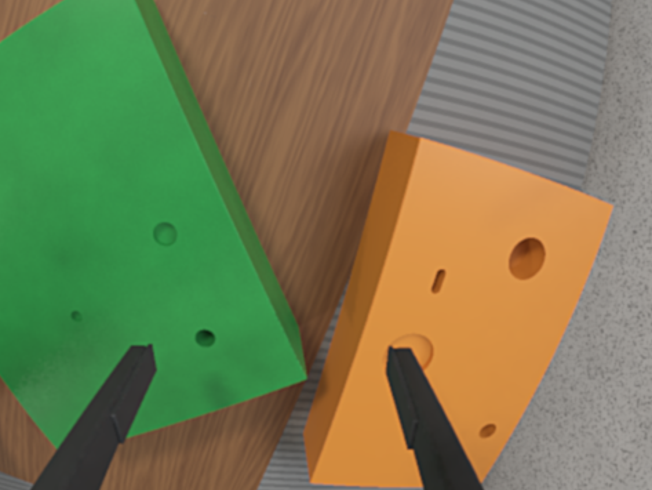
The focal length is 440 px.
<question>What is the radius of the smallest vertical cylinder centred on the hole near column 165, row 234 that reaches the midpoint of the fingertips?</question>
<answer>Around 56mm</answer>
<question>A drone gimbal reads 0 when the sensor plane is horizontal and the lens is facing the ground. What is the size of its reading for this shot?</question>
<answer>Around 20°</answer>
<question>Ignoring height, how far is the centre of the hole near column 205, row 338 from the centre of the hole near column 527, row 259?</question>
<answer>Around 169mm</answer>
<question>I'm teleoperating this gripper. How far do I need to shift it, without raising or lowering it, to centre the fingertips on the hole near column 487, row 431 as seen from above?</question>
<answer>Around 170mm</answer>
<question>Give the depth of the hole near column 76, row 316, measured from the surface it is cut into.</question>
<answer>Around 3mm</answer>
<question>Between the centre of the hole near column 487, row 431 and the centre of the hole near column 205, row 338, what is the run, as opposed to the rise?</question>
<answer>Around 187mm</answer>
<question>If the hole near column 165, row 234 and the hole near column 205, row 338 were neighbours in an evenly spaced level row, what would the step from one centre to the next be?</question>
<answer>Around 54mm</answer>
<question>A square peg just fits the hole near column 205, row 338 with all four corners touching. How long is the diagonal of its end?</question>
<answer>Around 10mm</answer>
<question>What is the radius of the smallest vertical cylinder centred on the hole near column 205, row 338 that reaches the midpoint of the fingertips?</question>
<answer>Around 34mm</answer>
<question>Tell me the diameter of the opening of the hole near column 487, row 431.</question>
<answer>Around 13mm</answer>
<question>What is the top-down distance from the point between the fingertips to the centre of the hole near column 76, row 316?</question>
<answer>Around 94mm</answer>
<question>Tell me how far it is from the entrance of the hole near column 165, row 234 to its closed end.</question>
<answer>Around 4mm</answer>
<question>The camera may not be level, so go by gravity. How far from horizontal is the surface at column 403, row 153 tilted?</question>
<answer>Around 90°</answer>
